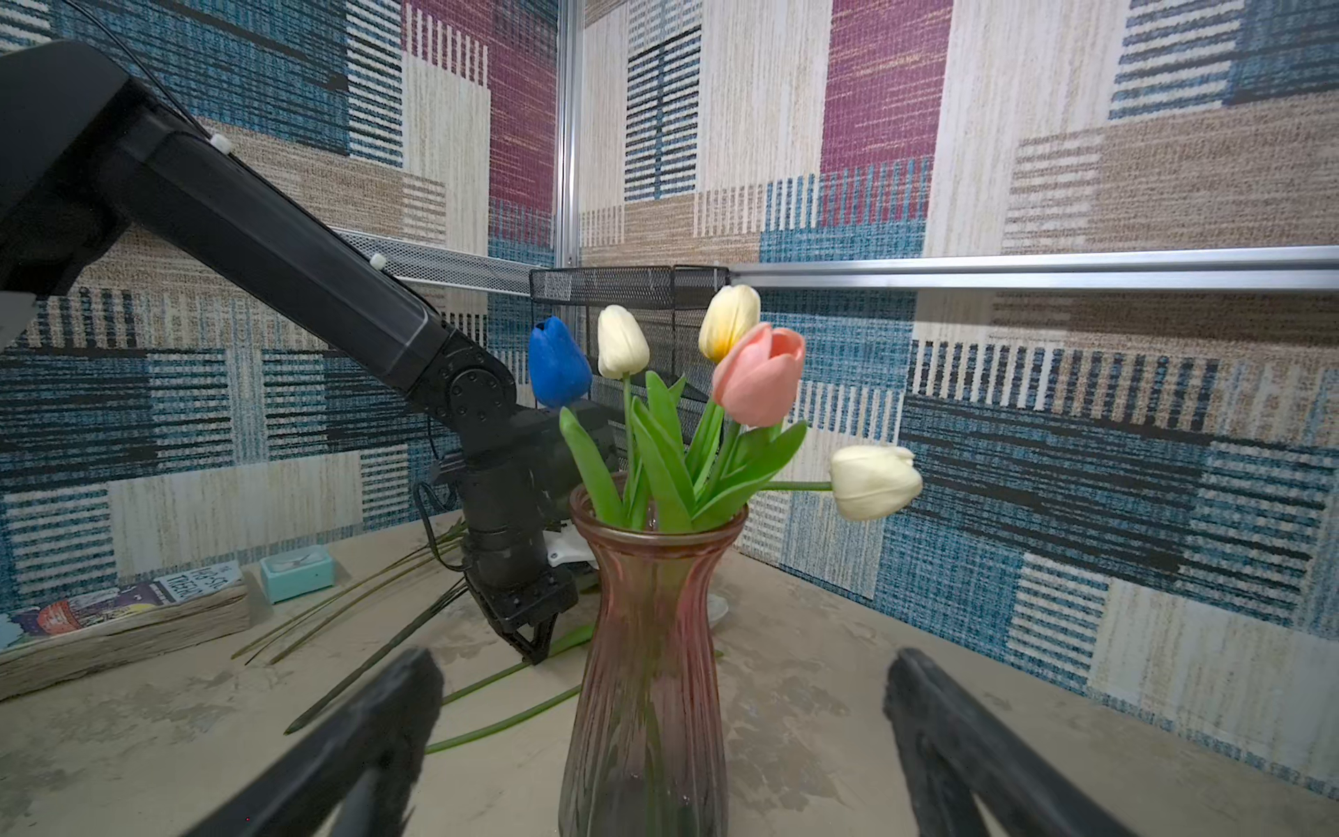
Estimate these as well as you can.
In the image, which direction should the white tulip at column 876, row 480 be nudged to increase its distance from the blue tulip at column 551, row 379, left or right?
right
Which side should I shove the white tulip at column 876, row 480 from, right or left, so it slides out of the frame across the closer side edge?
left
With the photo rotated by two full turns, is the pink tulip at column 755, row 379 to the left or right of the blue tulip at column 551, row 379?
right
